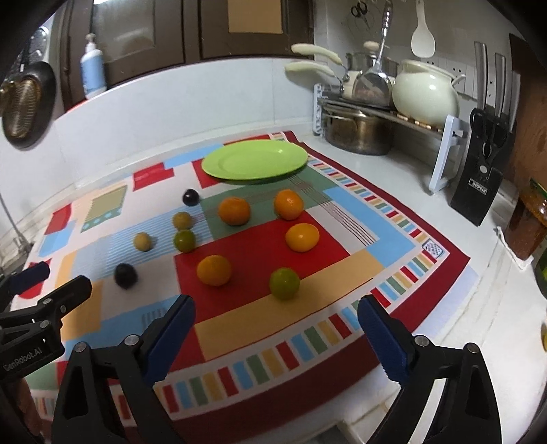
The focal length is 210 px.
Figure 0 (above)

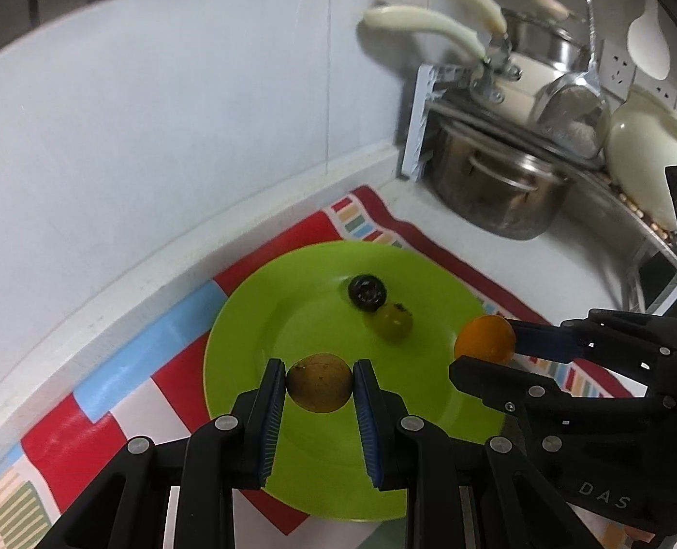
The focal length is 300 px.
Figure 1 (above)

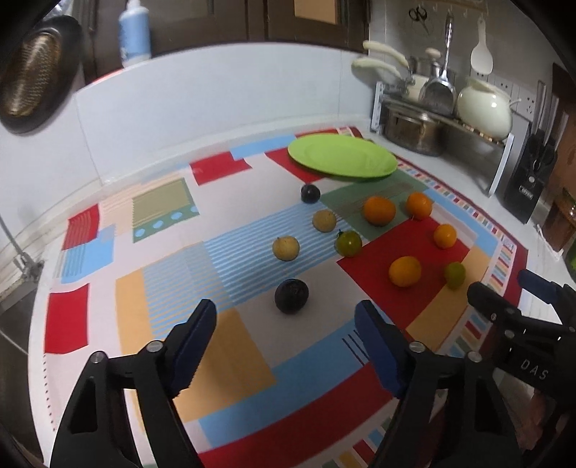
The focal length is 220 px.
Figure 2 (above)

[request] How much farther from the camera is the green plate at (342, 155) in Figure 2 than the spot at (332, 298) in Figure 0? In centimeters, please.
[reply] 23.1 cm.
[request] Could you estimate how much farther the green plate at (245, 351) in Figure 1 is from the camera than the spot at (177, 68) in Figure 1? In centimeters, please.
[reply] Around 6.6 cm.
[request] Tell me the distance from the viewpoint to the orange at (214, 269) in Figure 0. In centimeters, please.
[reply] Around 19.3 cm.
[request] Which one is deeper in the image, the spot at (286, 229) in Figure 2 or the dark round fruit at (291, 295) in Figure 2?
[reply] The spot at (286, 229) in Figure 2.
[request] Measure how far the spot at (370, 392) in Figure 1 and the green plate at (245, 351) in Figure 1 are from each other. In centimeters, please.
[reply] Around 13.0 cm.
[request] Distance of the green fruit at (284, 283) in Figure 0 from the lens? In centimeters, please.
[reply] Around 18.5 cm.
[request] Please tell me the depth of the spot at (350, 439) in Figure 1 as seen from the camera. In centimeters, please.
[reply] Around 17.0 cm.
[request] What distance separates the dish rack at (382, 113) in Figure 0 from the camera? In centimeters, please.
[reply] Around 35.6 cm.
